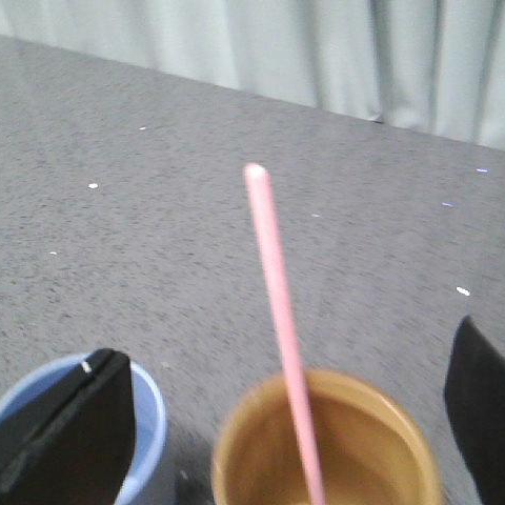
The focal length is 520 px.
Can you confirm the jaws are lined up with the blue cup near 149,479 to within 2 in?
Nope.
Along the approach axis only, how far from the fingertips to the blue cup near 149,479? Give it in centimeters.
7.3 cm.
